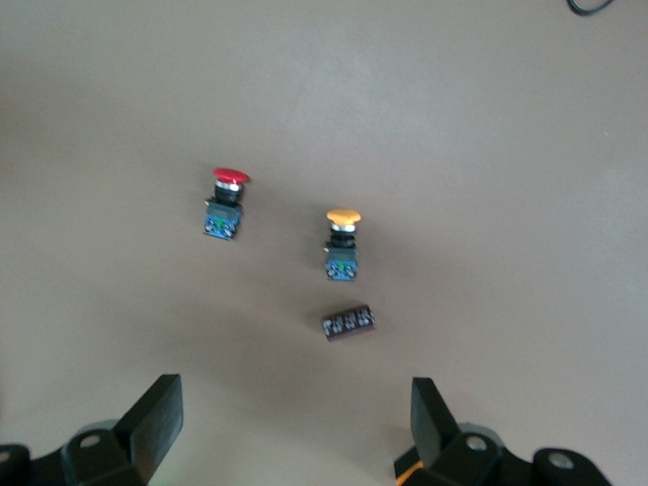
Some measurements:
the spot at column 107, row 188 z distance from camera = 47.8 cm.
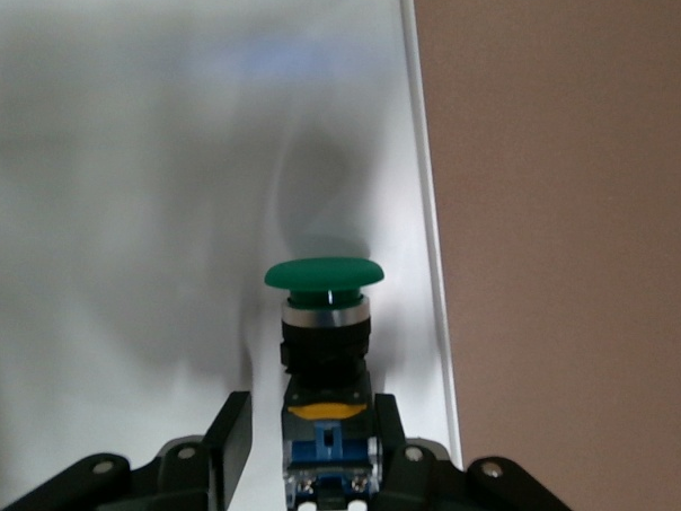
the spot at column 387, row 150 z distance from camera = 16.1 cm.
